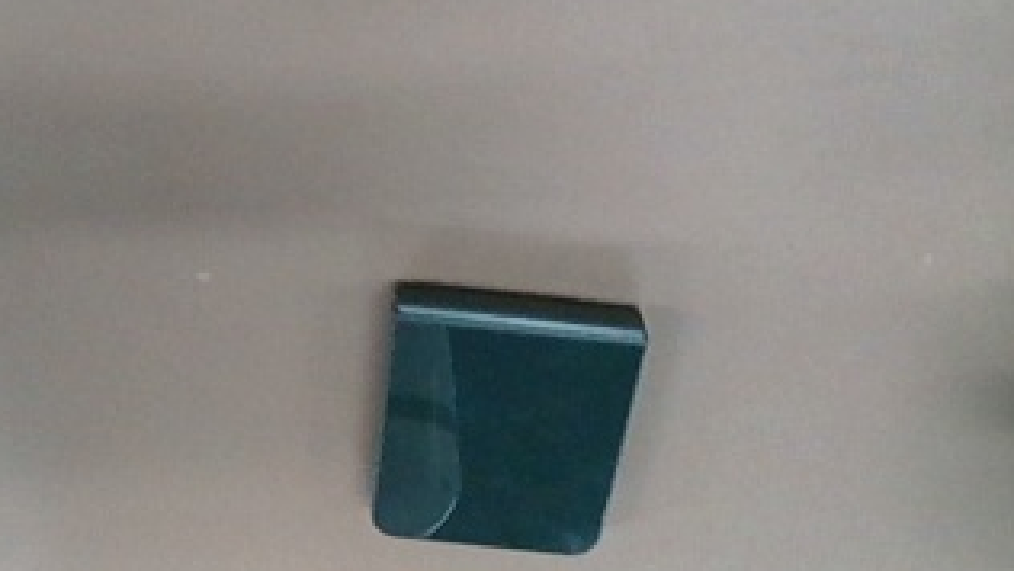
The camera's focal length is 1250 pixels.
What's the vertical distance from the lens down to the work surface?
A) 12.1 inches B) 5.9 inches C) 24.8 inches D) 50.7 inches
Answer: A)
